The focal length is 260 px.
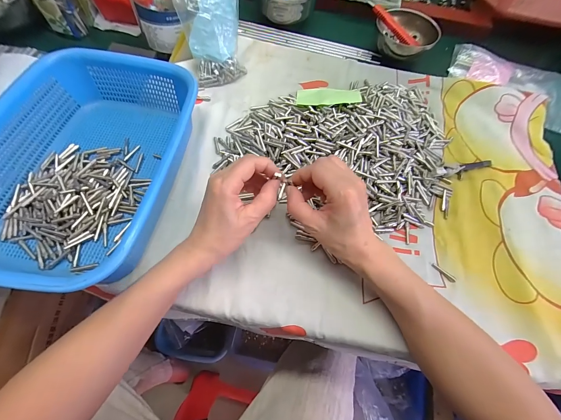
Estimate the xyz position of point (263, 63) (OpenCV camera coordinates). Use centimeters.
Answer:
(-2.9, -24.9, 44.4)

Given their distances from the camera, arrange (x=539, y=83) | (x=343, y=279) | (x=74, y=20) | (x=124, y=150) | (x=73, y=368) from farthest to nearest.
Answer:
(x=539, y=83), (x=74, y=20), (x=124, y=150), (x=343, y=279), (x=73, y=368)

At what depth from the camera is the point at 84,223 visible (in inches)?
11.63

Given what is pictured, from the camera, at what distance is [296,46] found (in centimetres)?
46.5

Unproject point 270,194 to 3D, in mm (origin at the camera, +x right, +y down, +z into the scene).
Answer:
(-9, -15, 255)

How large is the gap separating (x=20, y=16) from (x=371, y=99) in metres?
0.583

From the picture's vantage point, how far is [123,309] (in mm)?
228

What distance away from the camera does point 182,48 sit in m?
0.407

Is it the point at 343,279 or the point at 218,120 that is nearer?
the point at 343,279

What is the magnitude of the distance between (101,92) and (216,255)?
31.4 centimetres

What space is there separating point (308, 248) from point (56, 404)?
25.7 centimetres

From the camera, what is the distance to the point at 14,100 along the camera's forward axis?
0.971 feet

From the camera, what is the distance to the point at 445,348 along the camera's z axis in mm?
229

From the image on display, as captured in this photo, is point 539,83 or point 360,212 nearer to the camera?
point 360,212

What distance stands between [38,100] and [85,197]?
0.463 feet

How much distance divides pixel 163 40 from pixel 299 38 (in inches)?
9.60

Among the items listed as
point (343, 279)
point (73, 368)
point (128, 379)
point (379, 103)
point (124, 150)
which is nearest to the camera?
point (73, 368)

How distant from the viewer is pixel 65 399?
20.2 centimetres

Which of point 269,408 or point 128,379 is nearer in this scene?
point 269,408

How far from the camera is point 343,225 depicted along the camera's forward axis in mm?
242

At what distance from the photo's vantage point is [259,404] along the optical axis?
46.6 cm

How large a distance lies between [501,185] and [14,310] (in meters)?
0.924

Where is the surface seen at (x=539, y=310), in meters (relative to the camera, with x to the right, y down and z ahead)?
(0.279, 0.109, 0.288)
